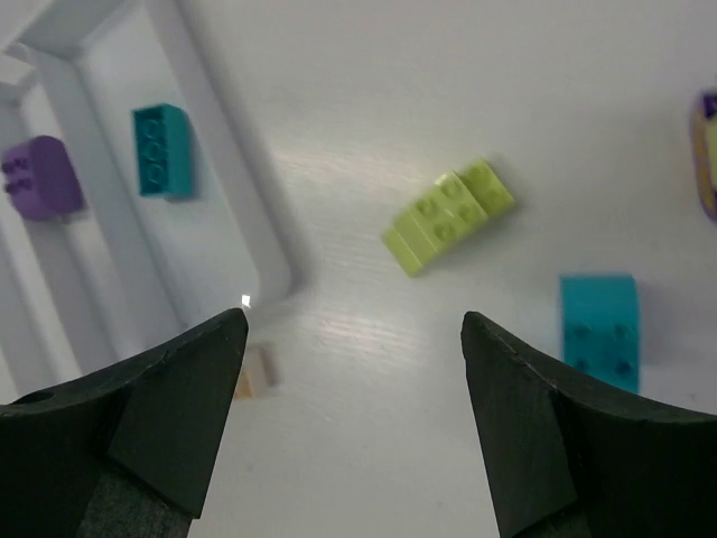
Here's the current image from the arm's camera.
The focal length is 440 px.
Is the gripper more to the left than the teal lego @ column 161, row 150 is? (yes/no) No
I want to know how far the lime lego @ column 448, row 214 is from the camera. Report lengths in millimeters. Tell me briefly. Looks like 233 millimeters.
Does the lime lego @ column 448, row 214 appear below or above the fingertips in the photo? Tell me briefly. The lime lego @ column 448, row 214 appears above the fingertips in the photo.
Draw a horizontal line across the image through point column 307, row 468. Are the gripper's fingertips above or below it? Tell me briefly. The gripper's fingertips appear above point column 307, row 468 in the image.
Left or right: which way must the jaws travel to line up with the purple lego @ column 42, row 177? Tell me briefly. Left!
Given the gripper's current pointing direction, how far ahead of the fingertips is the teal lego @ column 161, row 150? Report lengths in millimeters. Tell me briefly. Close to 183 millimeters.
